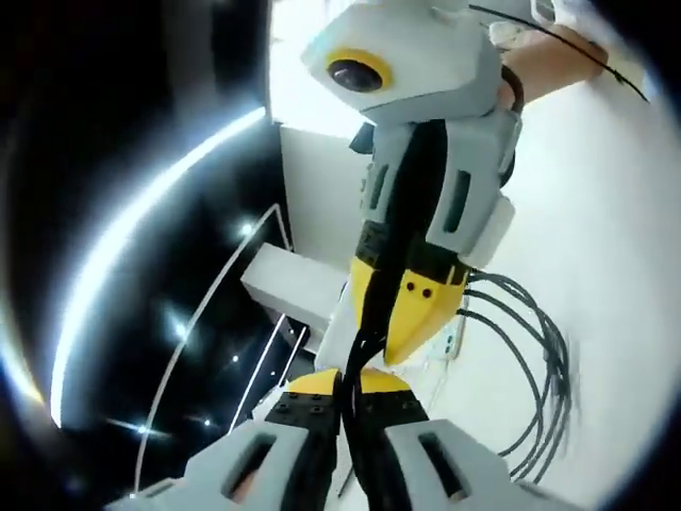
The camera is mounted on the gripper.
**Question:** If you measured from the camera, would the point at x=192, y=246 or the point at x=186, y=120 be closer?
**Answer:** the point at x=186, y=120

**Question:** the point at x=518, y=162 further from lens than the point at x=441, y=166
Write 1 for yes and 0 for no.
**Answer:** 1

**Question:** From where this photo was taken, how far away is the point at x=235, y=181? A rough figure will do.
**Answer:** 2.5 m

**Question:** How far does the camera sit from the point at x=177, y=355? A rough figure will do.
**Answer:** 2.0 m

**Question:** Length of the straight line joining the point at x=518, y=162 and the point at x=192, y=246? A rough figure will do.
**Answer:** 2.9 m

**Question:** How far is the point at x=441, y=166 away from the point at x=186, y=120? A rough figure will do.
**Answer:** 2.4 m

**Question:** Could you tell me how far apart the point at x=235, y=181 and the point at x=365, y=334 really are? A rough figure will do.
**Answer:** 3.0 m

